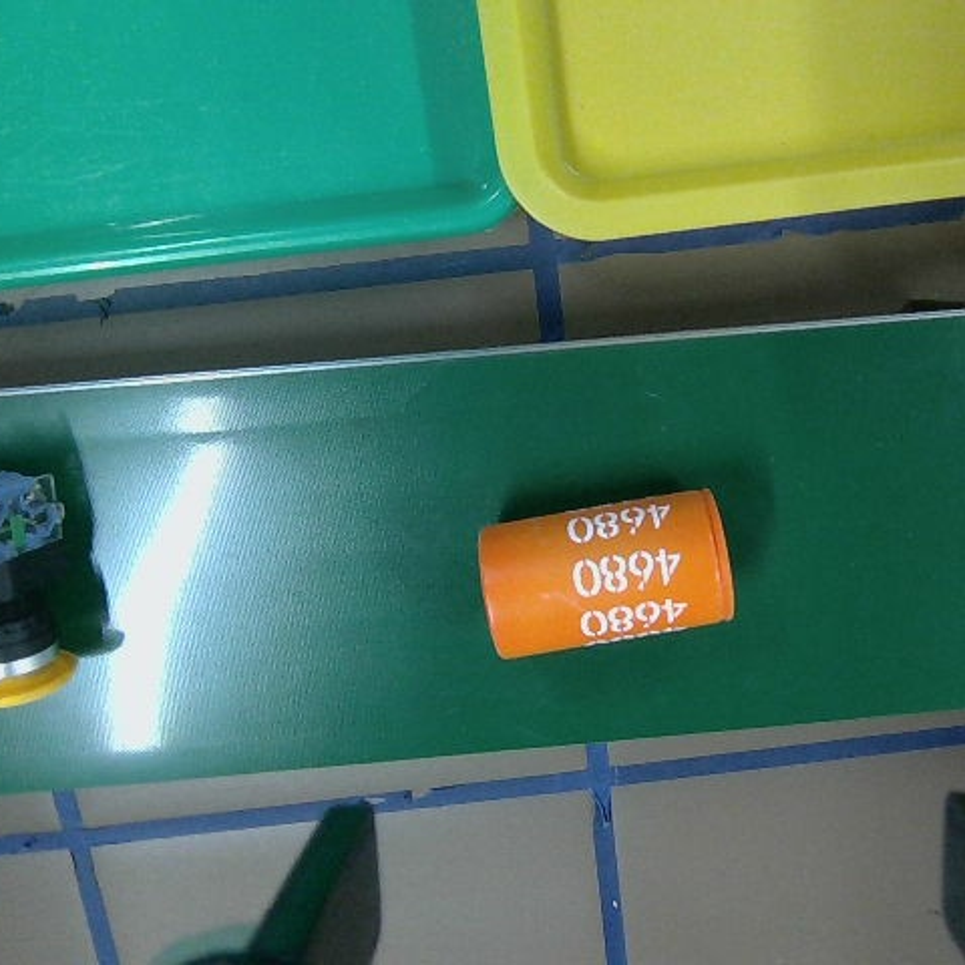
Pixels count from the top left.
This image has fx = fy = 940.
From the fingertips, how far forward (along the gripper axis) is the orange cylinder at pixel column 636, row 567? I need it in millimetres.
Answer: 147 millimetres from the fingertips.
